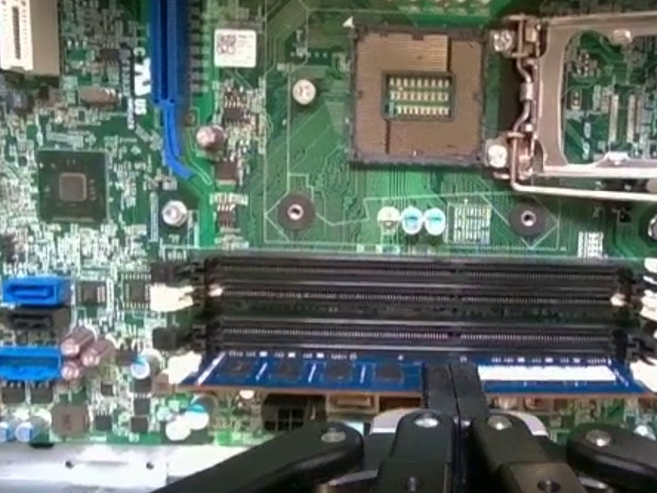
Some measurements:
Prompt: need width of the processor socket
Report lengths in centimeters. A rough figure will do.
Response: 4 cm.

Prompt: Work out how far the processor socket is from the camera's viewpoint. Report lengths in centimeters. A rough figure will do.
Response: 18 cm.

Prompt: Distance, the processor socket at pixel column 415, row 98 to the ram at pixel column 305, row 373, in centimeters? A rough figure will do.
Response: 9 cm.

